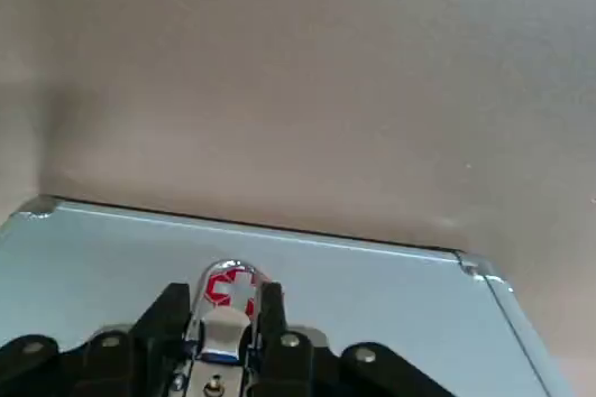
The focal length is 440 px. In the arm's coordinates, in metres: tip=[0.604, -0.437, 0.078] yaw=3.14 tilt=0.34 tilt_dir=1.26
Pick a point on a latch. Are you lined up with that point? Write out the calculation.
Latch: pixel (229, 294)
Where the gripper would land: (223, 305)
Offset right in the picture ≈ -0.001 m
Offset up in the picture ≈ -0.008 m (as if seen from straight overhead; perspective puts the point's pixel above the landing spot)
Picture right, in the arm's axes = (cos(yaw), sin(yaw)) = (cos(3.14), sin(3.14)) = (-1.000, 0.002)
Picture up, in the arm's axes = (-sin(yaw), cos(yaw)) = (-0.002, -1.000)
Move = offset right × picture right + offset up × picture up = -0.001 × (-1.000, 0.002) + (-0.008) × (-0.002, -1.000) = (0.001, 0.008) m
Target = tip + move = (0.604, -0.437) + (0.001, 0.008) = (0.605, -0.429) m
Length of the move = √(0.001² + 0.008²) = 0.008 m
Lined up (within 0.02 m)? 0.008 < 0.02, so yes
